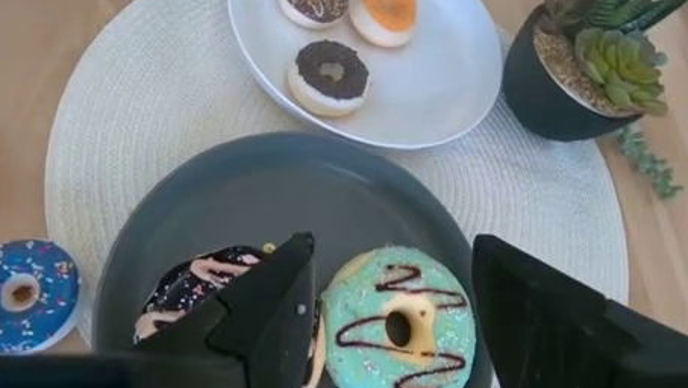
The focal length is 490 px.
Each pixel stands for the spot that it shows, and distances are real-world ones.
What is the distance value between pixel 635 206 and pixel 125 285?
35.6 cm

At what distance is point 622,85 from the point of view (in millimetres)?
301

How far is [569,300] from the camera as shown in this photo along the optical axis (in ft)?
0.248

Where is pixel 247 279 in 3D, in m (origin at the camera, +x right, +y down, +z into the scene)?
(-0.016, 0.014, 0.083)

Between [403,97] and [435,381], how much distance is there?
0.600 ft

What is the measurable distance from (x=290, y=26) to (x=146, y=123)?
11.7 centimetres

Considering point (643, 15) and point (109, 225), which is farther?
point (643, 15)

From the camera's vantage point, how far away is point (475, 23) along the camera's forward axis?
369 mm

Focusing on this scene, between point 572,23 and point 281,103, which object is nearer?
point 281,103

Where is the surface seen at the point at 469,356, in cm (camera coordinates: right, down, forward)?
(6.2, 8.0, 24.4)

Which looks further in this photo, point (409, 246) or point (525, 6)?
point (525, 6)

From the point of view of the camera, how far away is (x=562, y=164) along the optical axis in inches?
14.27

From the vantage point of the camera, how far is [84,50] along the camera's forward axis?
27.3cm

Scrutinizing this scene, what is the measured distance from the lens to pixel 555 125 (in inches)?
13.02

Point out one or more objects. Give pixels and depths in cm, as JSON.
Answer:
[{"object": "green donut", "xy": [397, 331], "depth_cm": 25.3}, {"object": "grey plate", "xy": [244, 202], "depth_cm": 26.3}]

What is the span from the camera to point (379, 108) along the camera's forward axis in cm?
31.9

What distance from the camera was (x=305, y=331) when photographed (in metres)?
0.099

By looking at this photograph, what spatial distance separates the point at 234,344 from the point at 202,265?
0.161 metres
